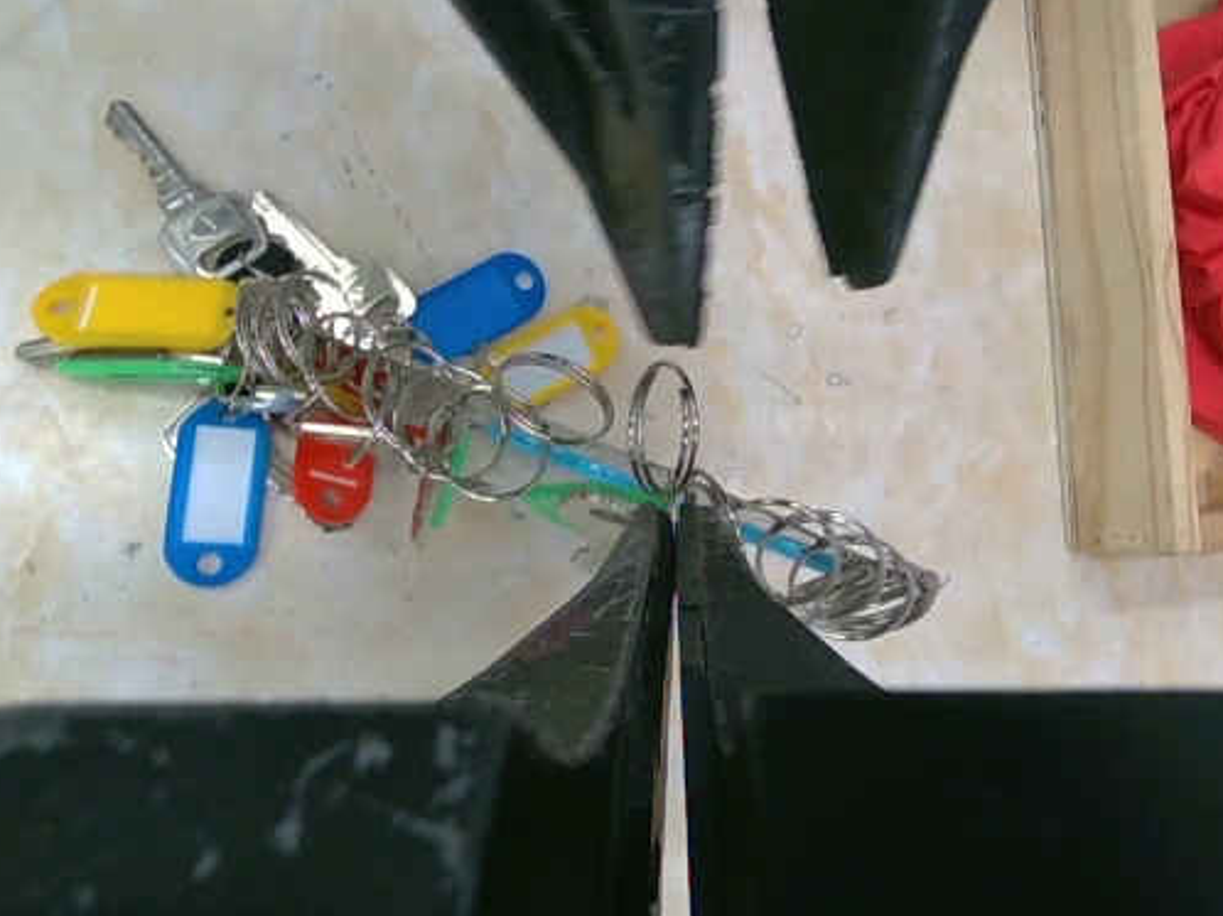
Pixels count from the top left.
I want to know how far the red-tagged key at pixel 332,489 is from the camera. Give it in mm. 261 mm
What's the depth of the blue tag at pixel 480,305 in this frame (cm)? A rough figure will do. 29 cm
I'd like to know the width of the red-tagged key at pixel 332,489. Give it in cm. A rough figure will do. 2 cm
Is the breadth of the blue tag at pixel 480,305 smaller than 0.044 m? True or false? True
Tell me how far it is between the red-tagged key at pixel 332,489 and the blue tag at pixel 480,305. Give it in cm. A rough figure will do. 7 cm
